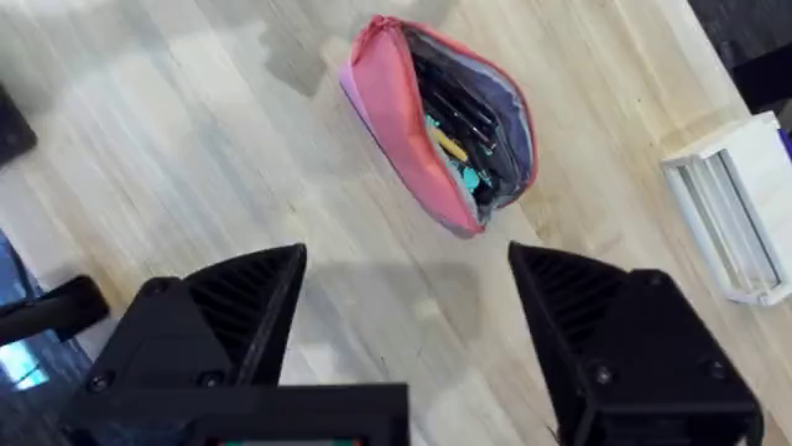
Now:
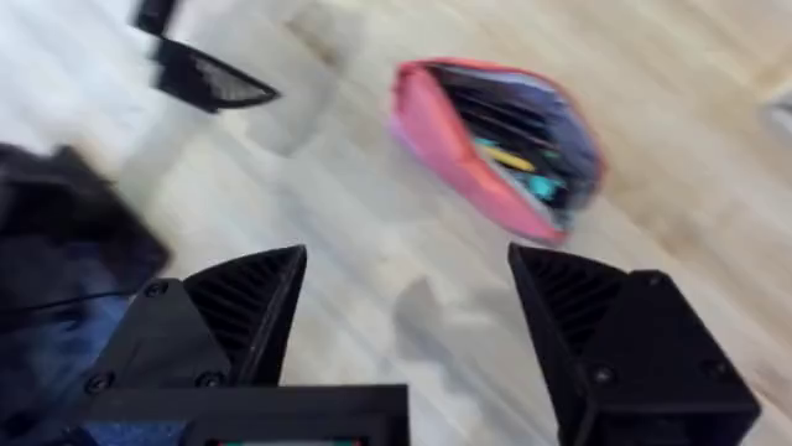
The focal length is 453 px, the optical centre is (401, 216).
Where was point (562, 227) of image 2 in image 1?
[481, 222]
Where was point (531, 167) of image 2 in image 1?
[465, 157]
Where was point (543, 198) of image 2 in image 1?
[471, 191]
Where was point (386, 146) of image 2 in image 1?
[328, 93]
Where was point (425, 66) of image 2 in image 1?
[402, 27]
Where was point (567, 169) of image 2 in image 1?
[498, 168]
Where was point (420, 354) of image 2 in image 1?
[310, 313]
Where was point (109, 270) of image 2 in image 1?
out of view
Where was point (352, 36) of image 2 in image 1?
out of view
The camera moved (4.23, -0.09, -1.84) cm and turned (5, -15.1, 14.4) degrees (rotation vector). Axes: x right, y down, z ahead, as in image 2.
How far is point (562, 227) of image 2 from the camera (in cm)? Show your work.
Same point in image 1: (481, 222)
Lens distortion: small
Corrected for the turn = (481, 222) rotated by (-5, 15.1, -14.4) degrees = (617, 226)
Disparity in x = 617 - 562 = 55 px
Pixels from centre = 617 - 401 = 216 px
Depth = (focal length * move right - pixels from centre * move ahead) / disparity = (453 * 4.23 - 216 * (-1.84)) / 55 = (1916.19 - (-397.44)) / 55 = 2313.63 / 55 = 42.1 cm
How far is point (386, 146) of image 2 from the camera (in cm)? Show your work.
Same point in image 1: (328, 93)
Lens distortion: small
Corrected for the turn = (328, 93) rotated by (-5, 15.1, -14.4) degrees = (425, 142)
Disparity in x = 425 - 386 = 39 px
Pixels from centre = 425 - 401 = 24 px
Depth = (focal length * move right - pixels from centre * move ahead) / disparity = (453 * 4.23 - 24 * (-1.84)) / 39 = (1916.19 - (-44.16)) / 39 = 1960.35 / 39 = 50.3 cm
